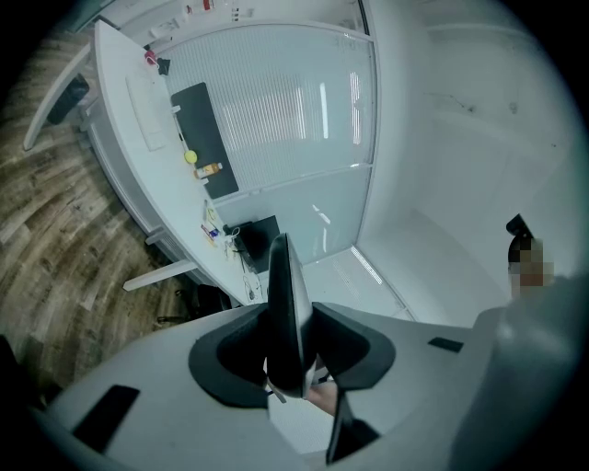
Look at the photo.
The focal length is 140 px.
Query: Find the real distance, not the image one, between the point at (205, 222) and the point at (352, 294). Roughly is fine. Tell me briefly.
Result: approx 166cm
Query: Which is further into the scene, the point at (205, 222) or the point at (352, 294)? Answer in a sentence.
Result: The point at (352, 294) is deeper.
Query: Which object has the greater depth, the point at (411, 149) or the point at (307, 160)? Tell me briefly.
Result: Probably the point at (411, 149).
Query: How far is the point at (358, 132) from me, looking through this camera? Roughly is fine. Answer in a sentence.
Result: That's 98cm.
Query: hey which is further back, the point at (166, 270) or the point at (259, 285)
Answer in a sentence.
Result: The point at (259, 285), it's more distant.
